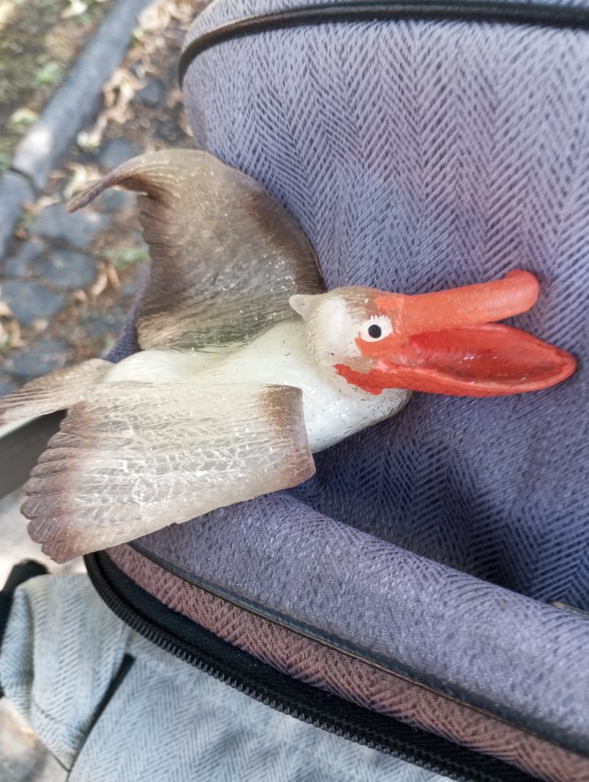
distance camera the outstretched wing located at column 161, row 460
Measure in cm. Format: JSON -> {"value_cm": 21.8}
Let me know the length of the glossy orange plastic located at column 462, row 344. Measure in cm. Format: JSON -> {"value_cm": 4.8}
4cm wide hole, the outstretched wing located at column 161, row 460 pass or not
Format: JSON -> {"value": true}
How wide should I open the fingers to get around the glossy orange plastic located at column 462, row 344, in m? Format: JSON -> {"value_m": 0.022}
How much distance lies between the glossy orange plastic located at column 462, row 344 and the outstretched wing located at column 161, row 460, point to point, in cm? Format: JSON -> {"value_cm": 6.7}
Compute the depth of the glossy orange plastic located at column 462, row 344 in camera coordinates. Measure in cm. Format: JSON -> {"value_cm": 22.4}
